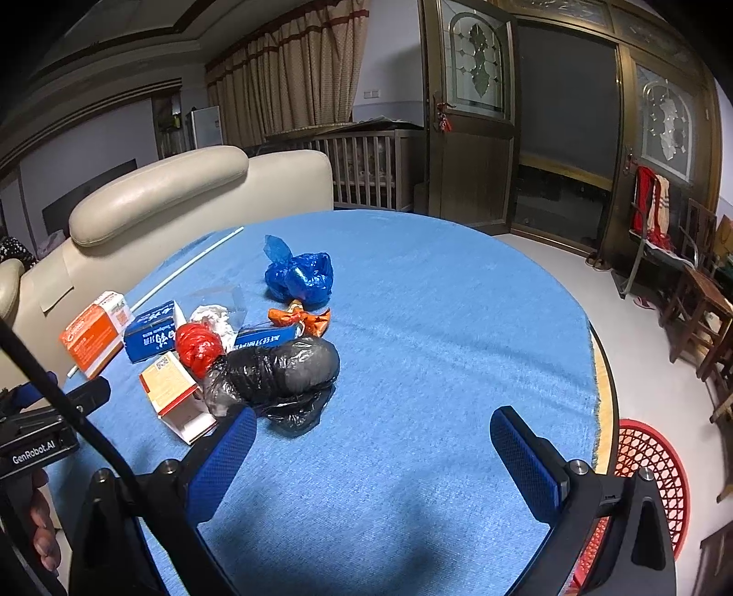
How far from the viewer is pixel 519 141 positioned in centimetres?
172.7

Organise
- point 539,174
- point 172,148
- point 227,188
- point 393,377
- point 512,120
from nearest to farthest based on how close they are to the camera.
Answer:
point 393,377 → point 227,188 → point 512,120 → point 539,174 → point 172,148

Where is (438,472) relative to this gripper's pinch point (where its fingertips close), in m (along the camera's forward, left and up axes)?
(0.059, -0.051, -0.077)

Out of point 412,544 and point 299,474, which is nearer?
point 412,544

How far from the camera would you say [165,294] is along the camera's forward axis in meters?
0.43

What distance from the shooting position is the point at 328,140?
194.8 cm

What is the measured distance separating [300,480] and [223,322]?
0.21 metres

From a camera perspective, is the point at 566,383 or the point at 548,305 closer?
the point at 566,383

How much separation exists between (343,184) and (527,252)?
1602 millimetres

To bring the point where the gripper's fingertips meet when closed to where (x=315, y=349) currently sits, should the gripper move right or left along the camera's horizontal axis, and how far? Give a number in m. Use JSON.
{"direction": "left", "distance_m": 0.045}

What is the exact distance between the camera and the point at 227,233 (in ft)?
2.12

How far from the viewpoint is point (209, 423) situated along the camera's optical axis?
21.2 centimetres

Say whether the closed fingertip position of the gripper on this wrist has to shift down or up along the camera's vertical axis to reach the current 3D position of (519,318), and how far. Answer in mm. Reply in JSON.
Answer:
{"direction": "up", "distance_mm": 42}

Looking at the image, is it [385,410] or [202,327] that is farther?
[202,327]

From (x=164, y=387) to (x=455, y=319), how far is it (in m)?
0.33

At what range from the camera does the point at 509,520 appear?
149 mm

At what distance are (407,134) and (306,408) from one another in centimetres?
208.8

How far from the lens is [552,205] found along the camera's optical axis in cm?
206.4

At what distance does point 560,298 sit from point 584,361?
14.1 cm

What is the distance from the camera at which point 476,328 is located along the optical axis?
0.32 meters

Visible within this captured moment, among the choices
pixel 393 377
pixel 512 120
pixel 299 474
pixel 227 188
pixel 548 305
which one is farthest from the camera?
pixel 512 120

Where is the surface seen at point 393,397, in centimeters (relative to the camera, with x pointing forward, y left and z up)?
(25.1, -2.1, -6.8)

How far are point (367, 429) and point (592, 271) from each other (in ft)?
7.81

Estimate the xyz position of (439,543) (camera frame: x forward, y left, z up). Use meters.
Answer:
(0.144, -0.046, -0.149)

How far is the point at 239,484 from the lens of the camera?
18.1cm

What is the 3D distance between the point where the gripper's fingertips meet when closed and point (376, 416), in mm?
115

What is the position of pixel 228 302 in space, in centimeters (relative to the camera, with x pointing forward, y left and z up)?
(39.0, 21.6, 3.1)
